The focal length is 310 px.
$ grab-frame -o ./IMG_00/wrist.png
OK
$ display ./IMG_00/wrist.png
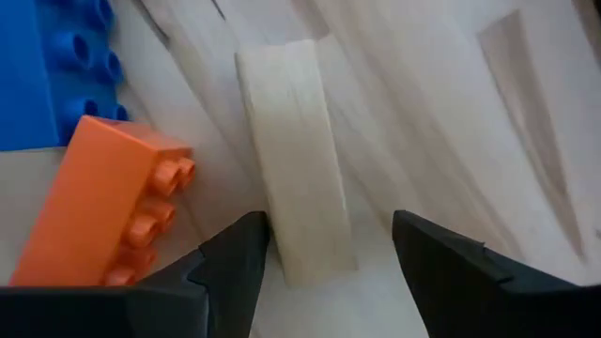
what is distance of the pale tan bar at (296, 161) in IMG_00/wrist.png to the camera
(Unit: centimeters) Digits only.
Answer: 9.5
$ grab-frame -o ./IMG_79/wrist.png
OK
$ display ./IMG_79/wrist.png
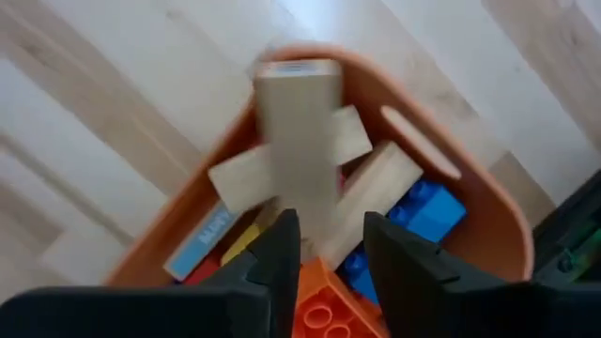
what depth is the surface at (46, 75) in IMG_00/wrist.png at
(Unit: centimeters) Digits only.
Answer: 7.1
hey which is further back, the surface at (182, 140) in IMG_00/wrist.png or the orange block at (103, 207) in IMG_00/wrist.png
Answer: surface at (182, 140) in IMG_00/wrist.png
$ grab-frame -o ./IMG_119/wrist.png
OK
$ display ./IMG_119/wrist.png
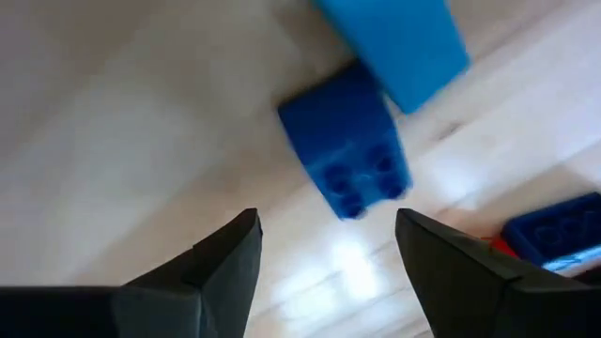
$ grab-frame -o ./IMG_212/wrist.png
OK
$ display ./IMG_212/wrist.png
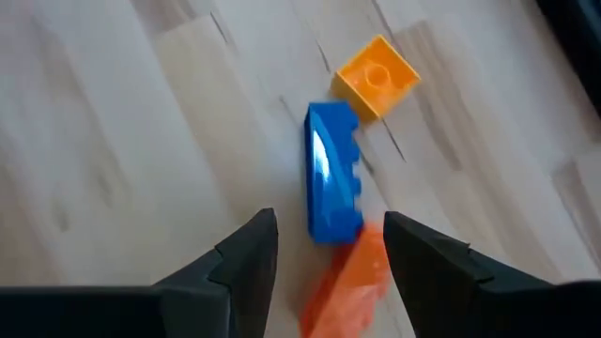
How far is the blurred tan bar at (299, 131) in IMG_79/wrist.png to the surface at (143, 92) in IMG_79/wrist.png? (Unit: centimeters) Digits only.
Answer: 11.7
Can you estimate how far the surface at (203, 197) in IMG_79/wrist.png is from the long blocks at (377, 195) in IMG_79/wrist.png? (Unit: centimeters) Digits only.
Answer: 9.4
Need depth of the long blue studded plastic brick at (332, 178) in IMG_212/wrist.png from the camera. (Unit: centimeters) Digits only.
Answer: 14.4
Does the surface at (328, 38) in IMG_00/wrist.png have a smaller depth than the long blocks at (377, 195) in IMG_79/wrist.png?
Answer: Yes.
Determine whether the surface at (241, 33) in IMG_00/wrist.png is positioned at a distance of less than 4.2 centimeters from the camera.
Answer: No.
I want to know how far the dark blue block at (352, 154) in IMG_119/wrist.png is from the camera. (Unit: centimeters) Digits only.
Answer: 9.8
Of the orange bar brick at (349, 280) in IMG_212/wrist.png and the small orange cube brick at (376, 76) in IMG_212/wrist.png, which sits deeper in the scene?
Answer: small orange cube brick
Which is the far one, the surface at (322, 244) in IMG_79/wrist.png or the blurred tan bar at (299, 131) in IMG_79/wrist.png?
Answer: surface at (322, 244) in IMG_79/wrist.png
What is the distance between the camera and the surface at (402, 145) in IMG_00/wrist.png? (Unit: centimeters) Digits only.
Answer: 11.5
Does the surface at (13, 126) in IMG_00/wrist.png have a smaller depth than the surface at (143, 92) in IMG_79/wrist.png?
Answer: Yes.
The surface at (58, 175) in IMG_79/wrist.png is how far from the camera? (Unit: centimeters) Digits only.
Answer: 18.7
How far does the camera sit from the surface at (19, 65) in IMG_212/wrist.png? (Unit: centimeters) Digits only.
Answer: 16.9
